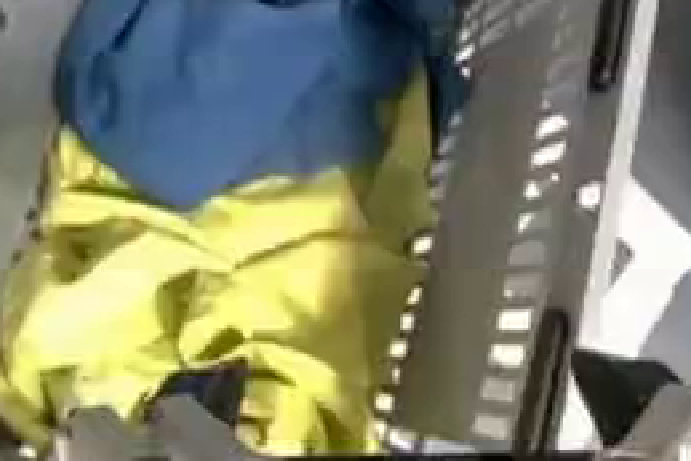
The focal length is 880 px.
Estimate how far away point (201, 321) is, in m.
0.444
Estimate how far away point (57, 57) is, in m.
0.471
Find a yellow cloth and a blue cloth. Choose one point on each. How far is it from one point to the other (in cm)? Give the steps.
Yellow cloth: at (262, 281), depth ≈ 47.9 cm
Blue cloth: at (228, 78), depth ≈ 47.0 cm
Offset in the image plane ≈ 11.0 cm
Depth offset = 47.9 − 47.0 = 0.9 cm
Straight-line distance = √(offset in the image plane² + depth offset²) = √(11.0² + 0.9²) = 11.0 cm
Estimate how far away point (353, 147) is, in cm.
53.9
